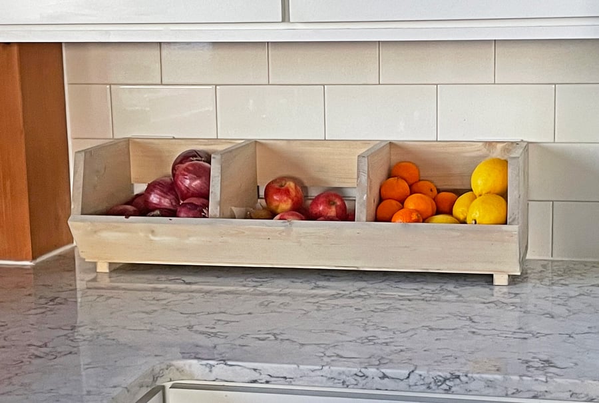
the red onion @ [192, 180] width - 0.08 m
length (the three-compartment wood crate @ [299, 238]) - 0.78 m
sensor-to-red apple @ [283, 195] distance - 2.43 m
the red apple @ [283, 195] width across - 0.07 m
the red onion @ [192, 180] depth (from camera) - 2.42 m
